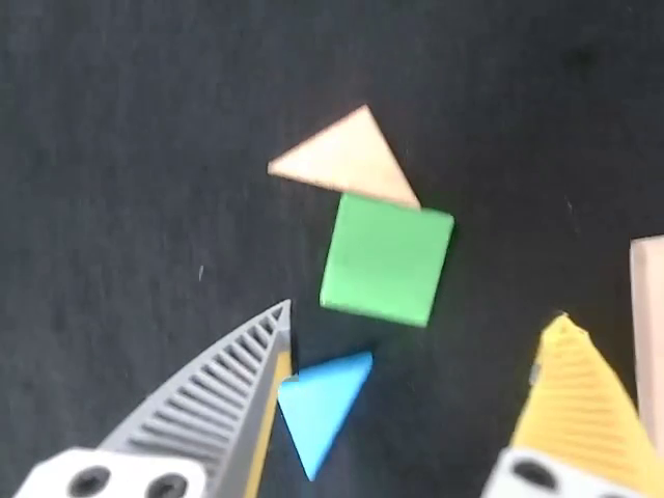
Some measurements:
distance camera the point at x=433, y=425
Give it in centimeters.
Approx. 16.2cm.
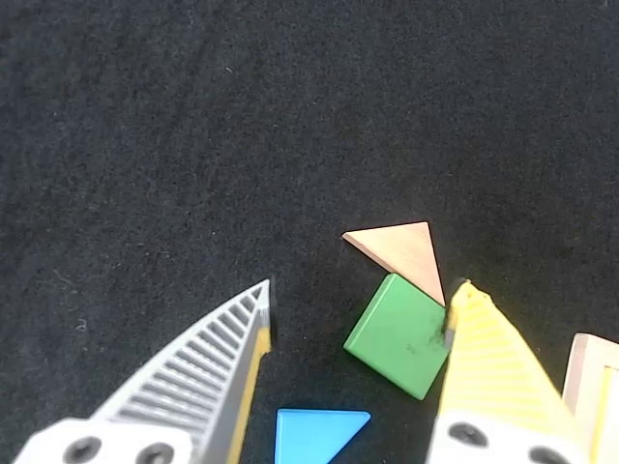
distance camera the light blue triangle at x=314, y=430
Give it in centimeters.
Approx. 16.0cm.
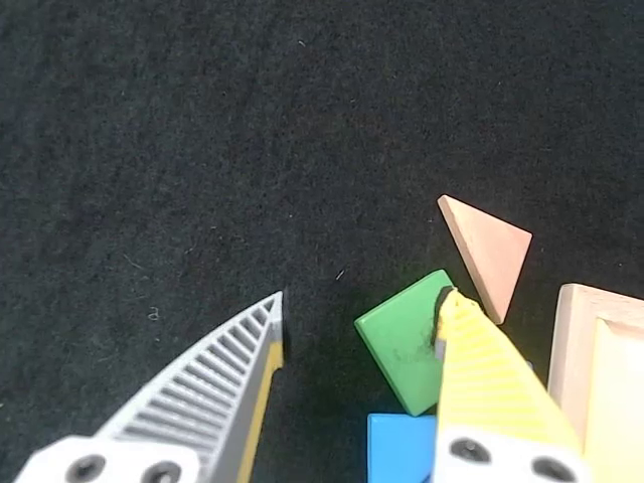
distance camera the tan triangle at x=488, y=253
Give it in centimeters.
Approx. 16.4cm.
